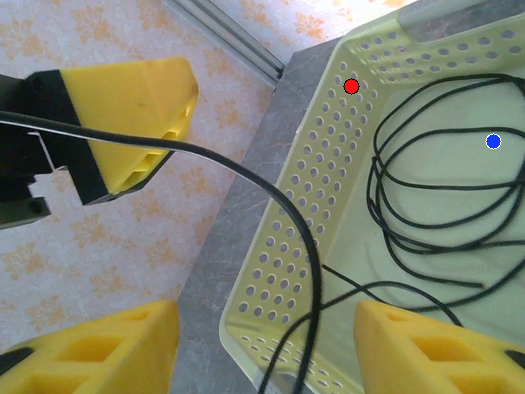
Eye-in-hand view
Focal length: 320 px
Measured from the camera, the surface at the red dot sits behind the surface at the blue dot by 7.4 cm.
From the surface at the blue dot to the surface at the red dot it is 13.0 cm.
